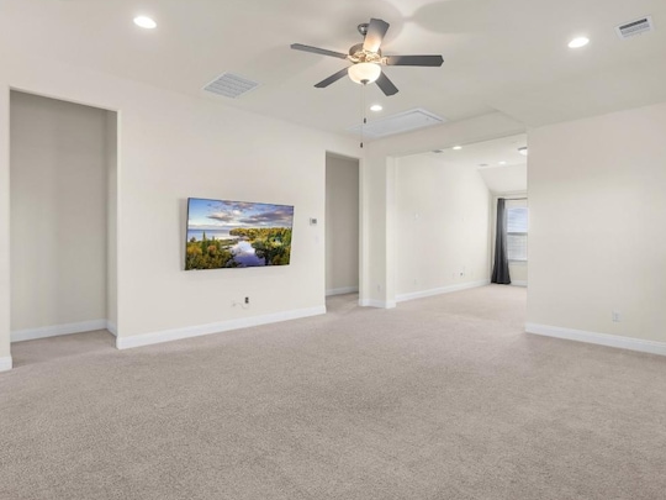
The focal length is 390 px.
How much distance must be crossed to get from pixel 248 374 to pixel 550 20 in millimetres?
4049

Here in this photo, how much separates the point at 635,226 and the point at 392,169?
4.04 metres

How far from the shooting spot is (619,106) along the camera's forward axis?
4.40 m

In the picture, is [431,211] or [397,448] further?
[431,211]

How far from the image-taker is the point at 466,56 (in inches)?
144

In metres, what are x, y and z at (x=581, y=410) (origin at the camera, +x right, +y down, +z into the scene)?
(1.92, 1.24, 2.92)

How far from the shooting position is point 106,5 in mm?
3115

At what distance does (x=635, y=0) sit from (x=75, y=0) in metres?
4.14

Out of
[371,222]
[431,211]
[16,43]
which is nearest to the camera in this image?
[16,43]

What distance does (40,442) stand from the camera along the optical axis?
265cm

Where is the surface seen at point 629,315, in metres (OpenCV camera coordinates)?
(3.59, 0.79, 4.52)

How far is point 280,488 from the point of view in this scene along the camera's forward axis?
6.98 ft

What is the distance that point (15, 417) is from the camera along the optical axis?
3013 mm

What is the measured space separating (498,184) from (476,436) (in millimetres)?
9012

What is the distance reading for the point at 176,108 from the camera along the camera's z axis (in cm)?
510

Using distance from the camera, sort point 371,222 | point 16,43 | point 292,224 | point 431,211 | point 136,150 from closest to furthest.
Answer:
1. point 16,43
2. point 136,150
3. point 292,224
4. point 371,222
5. point 431,211

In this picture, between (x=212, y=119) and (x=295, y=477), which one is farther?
(x=212, y=119)

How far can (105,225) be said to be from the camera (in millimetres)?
5900

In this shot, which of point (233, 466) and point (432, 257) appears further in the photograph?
point (432, 257)

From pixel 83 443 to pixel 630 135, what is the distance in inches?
239

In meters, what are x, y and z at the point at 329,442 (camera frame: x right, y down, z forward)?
(-0.01, 1.26, 2.57)

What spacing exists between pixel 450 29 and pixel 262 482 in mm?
3538

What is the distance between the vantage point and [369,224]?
7.56 metres
